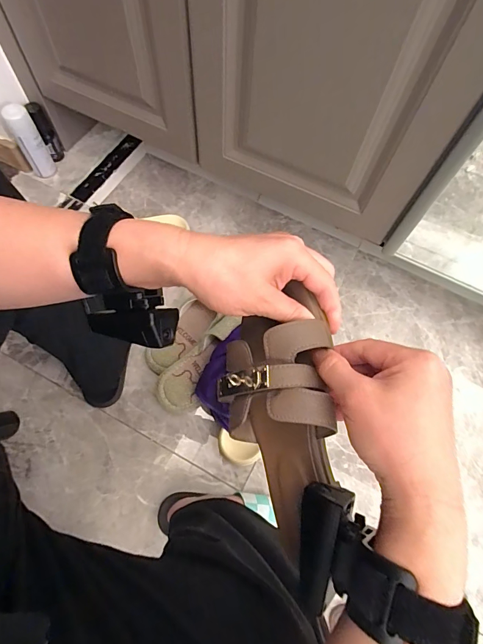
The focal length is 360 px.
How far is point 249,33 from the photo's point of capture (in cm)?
57.3

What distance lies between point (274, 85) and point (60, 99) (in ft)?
1.479

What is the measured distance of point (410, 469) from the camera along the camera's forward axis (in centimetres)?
19.1

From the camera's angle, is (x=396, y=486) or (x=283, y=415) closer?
(x=396, y=486)

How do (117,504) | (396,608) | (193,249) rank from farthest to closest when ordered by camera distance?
1. (117,504)
2. (193,249)
3. (396,608)

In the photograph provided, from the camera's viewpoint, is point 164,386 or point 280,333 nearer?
point 280,333

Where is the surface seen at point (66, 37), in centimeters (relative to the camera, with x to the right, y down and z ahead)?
(-37.8, -61.4, 77.8)

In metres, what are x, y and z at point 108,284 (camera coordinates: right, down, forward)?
(-0.092, -0.026, 0.249)

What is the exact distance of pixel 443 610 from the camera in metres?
0.170

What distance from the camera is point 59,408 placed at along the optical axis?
26.65 inches

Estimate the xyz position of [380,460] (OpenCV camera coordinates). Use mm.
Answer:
(78, 77, 202)

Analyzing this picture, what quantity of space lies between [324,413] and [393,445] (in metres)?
0.049

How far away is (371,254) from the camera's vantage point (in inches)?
33.77

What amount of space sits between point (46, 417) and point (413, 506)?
667mm

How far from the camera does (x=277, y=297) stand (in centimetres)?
24.4

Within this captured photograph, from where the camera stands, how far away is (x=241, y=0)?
0.523m

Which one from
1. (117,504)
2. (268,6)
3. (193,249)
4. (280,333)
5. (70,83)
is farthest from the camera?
(70,83)

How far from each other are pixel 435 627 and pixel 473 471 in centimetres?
63.1

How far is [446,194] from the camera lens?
0.933 metres

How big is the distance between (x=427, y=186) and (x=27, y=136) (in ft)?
2.646

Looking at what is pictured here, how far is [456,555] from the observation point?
177 mm

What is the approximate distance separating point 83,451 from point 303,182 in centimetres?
62.9

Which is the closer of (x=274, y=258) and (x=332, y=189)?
(x=274, y=258)
